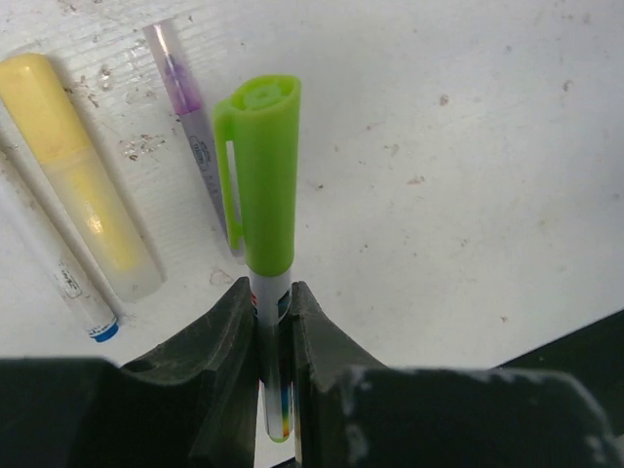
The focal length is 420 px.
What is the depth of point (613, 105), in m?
0.250
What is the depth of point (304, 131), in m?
0.215
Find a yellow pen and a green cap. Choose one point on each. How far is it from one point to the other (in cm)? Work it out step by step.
Yellow pen: pixel (22, 77), depth ≈ 16.7 cm
Green cap: pixel (258, 114), depth ≈ 6.4 cm
Gap across the image ≈ 11.2 cm
Depth gap = 16.7 - 6.4 = 10.3 cm
Straight-line distance = √(gap across the image² + depth gap²) = √(11.2² + 10.3²) = 15.2 cm
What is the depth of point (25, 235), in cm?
19.3
